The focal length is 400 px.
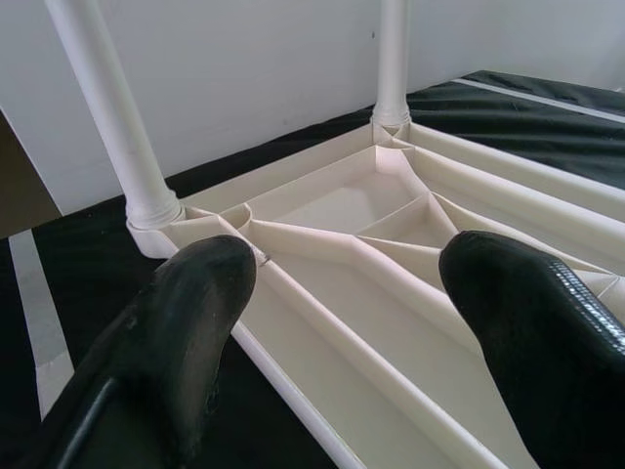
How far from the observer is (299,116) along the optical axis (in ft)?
1.961

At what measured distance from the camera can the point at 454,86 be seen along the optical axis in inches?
28.66

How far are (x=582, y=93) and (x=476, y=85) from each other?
16.8 cm

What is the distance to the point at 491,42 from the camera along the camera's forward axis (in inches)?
30.40

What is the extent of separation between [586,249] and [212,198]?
0.332 meters

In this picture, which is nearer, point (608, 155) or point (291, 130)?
point (608, 155)

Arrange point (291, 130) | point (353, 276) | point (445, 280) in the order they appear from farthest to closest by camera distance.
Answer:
1. point (291, 130)
2. point (353, 276)
3. point (445, 280)

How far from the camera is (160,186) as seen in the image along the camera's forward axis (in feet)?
1.111

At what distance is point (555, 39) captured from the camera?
2.732 feet

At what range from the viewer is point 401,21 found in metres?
0.436

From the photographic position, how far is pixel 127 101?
0.302 m

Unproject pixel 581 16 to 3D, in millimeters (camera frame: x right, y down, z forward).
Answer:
(562, -462, 842)

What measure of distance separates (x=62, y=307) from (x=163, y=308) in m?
0.314

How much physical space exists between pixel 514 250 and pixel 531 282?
10 millimetres

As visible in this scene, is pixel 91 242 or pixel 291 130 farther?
pixel 291 130

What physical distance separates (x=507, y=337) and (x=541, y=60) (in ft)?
3.172

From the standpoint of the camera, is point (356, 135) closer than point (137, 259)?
No

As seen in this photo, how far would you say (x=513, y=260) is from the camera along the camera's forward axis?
0.076 metres

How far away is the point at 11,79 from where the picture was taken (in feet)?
1.298

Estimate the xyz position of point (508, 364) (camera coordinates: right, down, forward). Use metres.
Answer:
(0.036, 0.025, 0.075)

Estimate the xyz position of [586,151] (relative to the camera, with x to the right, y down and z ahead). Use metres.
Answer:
(0.326, -0.099, 0.479)

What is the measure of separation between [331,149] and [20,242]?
0.343m

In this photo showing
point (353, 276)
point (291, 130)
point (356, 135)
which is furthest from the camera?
point (291, 130)
